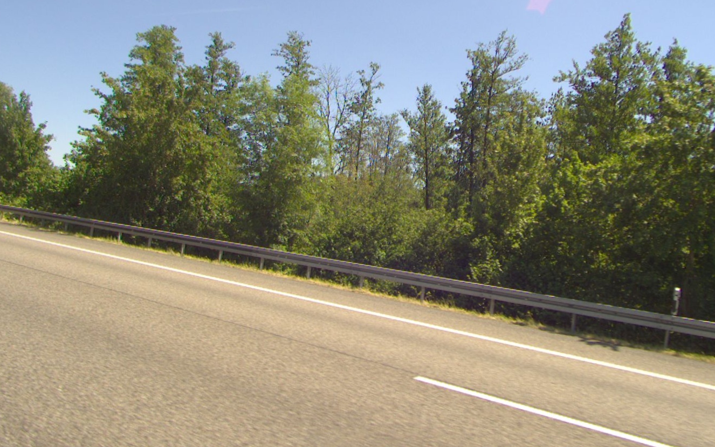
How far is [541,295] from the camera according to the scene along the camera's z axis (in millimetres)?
14740

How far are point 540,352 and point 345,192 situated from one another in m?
26.5

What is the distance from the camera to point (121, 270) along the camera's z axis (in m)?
12.9

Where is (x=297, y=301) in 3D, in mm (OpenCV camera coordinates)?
(-1245, 1602, 11321)

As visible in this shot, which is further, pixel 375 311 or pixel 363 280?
pixel 363 280

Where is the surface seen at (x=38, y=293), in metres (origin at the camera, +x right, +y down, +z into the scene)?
(-4.93, 1.05, 8.50)

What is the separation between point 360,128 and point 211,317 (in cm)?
4596

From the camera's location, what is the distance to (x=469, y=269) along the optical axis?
665 inches

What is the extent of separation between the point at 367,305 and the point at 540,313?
526cm

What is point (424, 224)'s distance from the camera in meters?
17.7

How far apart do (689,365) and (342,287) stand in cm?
938

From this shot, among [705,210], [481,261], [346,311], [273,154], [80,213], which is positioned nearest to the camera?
[346,311]

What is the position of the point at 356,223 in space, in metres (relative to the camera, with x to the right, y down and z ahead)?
(-0.03, 0.00, 19.69)

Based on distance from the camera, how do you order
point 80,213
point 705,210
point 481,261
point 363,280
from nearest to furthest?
point 705,210, point 481,261, point 363,280, point 80,213

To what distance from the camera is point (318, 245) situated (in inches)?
818

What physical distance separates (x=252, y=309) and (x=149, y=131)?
17.0 meters

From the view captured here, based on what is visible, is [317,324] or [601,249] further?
[601,249]

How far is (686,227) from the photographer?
39.4 feet

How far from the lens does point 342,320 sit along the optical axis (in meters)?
9.52

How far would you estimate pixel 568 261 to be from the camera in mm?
16042

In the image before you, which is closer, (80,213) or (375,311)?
(375,311)

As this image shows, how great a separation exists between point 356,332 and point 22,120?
114 ft

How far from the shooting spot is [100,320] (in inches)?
277
